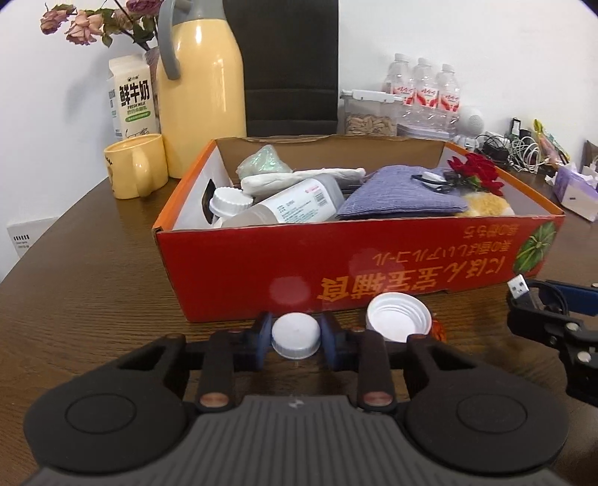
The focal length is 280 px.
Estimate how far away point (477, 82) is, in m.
0.53
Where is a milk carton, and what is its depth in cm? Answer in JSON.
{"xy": [133, 100], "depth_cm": 38.3}
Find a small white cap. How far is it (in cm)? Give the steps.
Position in the image: (296, 332)
Edge pixels: (296, 312), (296, 360)
Size in pixels = 360 - 312 = 48 px
Real size ≈ 2.6 cm
Depth = focal length * real size / size in pixels = 280 * 2.6 / 48 = 15.2 cm
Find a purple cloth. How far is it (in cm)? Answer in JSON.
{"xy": [400, 196], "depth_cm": 20.8}
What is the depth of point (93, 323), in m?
0.17
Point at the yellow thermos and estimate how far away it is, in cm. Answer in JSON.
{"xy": [201, 86], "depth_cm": 32.5}
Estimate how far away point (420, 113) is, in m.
0.54
